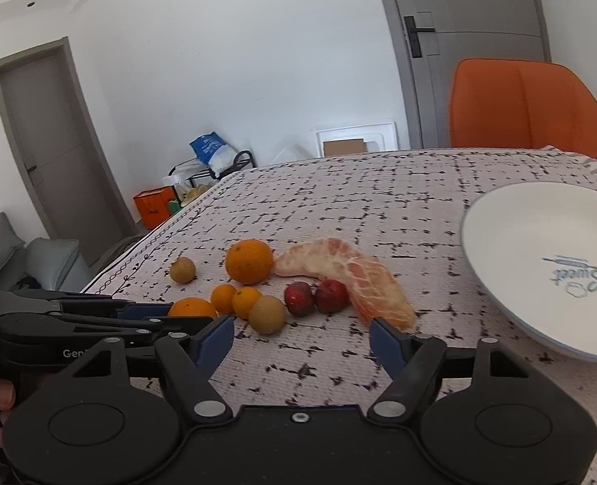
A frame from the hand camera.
- Tell me: the surface at (311, 65) or the pomelo segment at pixel (353, 270), which is nearer the camera?
- The pomelo segment at pixel (353, 270)
- Tell me how far into the scene the surface at (198, 286) sits, measured from the camera.
- Approximately 0.288 meters
- Work out whether the surface at (162, 186) or the plums at pixel (316, 297) is the more distant one.
- The surface at (162, 186)
- Does the surface at (351, 178) or the surface at (481, 30) sit farther from the camera?
- The surface at (481, 30)
- How far apart, point to point, are the surface at (351, 178) and the plums at pixel (316, 297)?
- Approximately 0.247 meters
